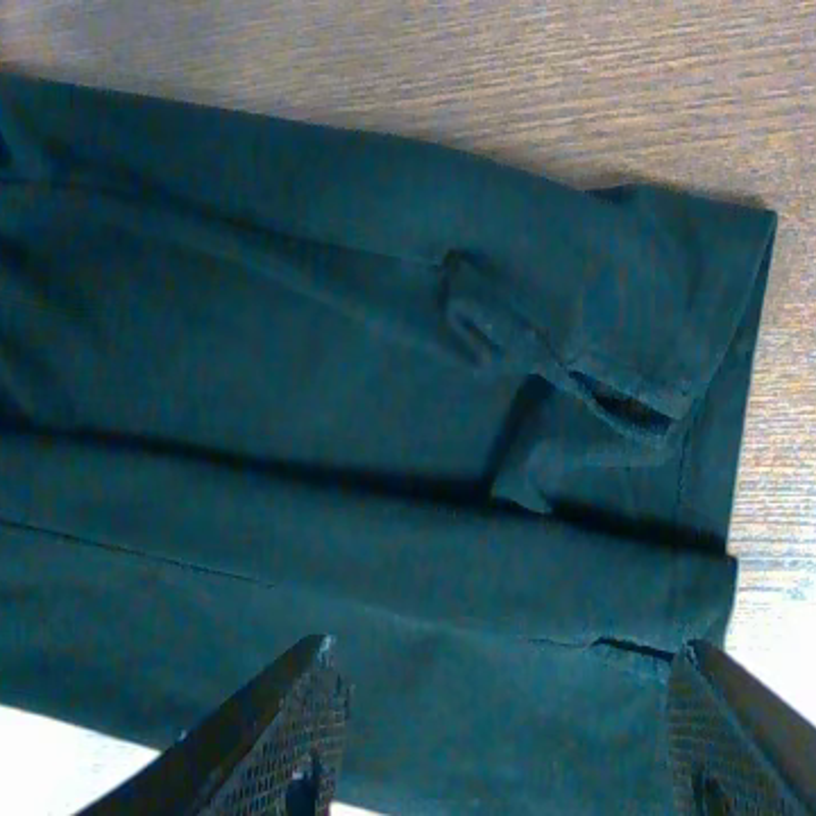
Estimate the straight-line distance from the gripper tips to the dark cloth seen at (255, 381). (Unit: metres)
0.251

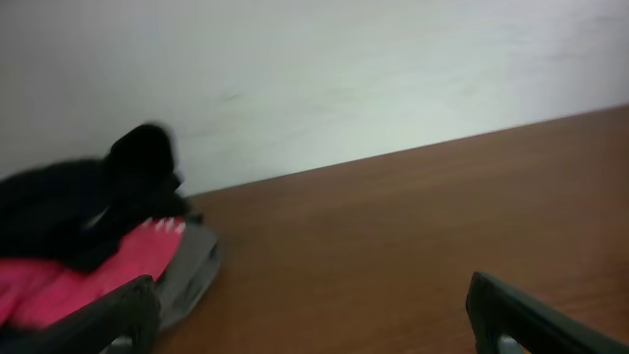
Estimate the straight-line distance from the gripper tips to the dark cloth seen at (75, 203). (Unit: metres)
0.305

